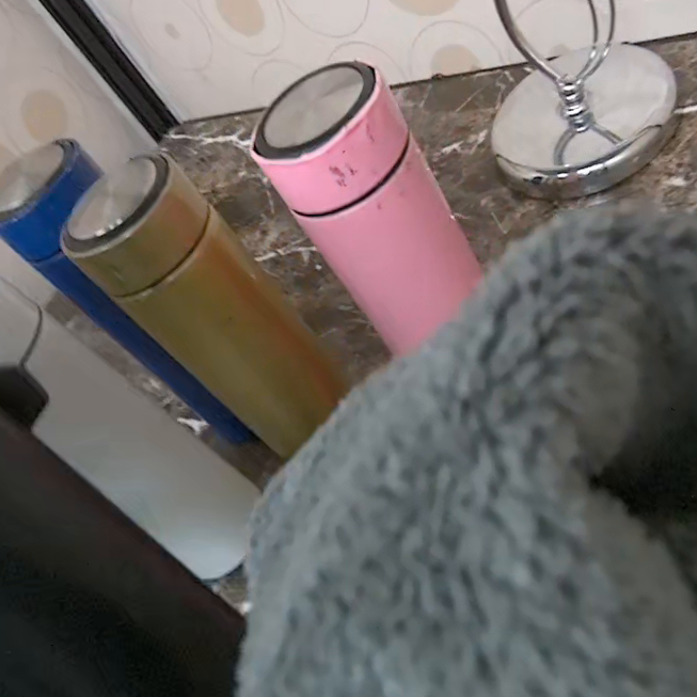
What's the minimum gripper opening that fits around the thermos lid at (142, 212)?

2.3 in

